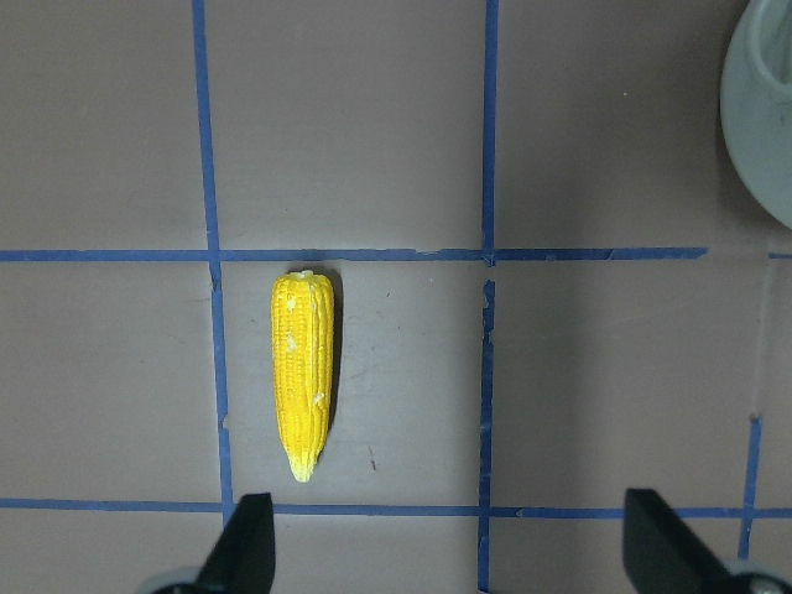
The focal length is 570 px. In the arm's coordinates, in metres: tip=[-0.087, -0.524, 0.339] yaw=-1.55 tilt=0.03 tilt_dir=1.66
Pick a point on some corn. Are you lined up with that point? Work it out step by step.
Corn: at (305, 373)
Going straight down, the gripper lands at: (427, 318)
Offset right in the picture ~ -0.103 m
Offset up in the picture ~ -0.038 m
Picture right, in the arm's axes = (cos(yaw), sin(yaw)) = (cos(-1.55), sin(-1.55)) = (0.021, -1.000)
Picture up, in the arm's axes = (-sin(yaw), cos(yaw)) = (1.000, 0.021)
Move = offset right * picture right + offset up * picture up = -0.103 * (0.021, -1.000) + (-0.038) * (1.000, 0.021) = (-0.040, 0.102) m
New position = tip + move = (-0.087, -0.524) + (-0.040, 0.102) = (-0.127, -0.422) m
Distance to move = sqrt((-0.040)**2 + 0.102**2) = 0.110 m
Lined up (within 0.02 m)? 0.110 >= 0.02, so no
